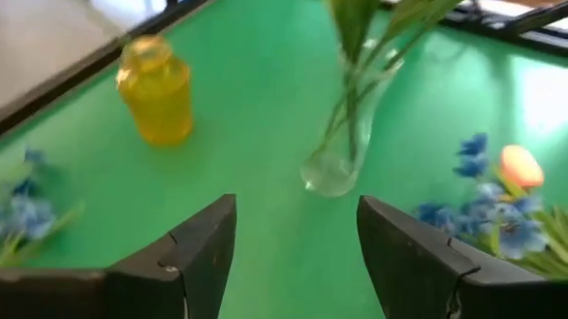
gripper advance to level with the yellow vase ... 21 centimeters
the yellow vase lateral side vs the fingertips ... left
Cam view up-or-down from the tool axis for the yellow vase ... up
